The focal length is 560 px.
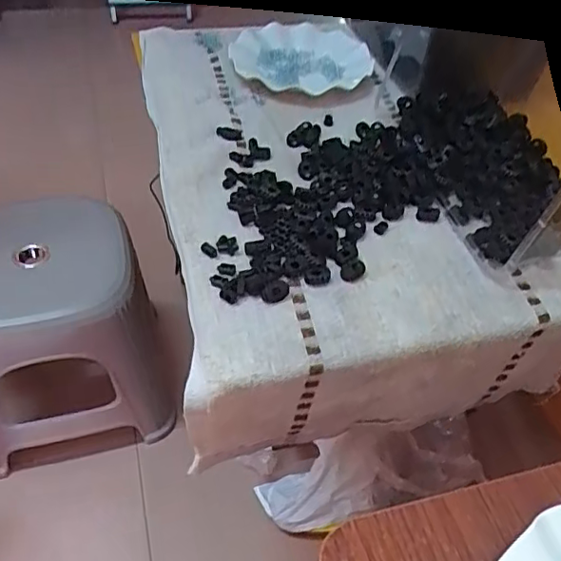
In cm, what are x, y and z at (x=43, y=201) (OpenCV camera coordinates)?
(-38.6, -12.9, 91.5)

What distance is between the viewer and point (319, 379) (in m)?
0.430

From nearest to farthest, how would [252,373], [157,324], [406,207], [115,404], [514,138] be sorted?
[252,373], [406,207], [514,138], [115,404], [157,324]

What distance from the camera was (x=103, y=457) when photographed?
0.833 metres

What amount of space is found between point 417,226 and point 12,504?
684 mm

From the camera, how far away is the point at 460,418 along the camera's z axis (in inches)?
31.09

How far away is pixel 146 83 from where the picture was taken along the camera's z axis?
0.573 metres

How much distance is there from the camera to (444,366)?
0.464 meters

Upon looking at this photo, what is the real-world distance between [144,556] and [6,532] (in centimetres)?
19.8

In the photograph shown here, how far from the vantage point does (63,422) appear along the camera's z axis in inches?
30.65

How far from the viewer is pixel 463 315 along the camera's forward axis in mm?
454

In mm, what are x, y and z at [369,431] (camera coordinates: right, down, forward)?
(123, 208, 777)

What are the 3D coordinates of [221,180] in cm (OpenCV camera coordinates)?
(-5.7, -9.6, 54.0)

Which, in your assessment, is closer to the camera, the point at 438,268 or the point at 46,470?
the point at 438,268

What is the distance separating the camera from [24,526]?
0.796m

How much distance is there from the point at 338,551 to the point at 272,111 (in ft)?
1.523

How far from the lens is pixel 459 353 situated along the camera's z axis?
457mm

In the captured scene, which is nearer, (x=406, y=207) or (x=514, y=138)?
(x=406, y=207)

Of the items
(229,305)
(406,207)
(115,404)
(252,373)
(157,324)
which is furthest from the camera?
(157,324)

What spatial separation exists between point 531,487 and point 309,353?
0.556 ft

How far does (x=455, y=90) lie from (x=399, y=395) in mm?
358

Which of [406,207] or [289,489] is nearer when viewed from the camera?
[406,207]

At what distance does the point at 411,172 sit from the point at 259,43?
0.287 metres
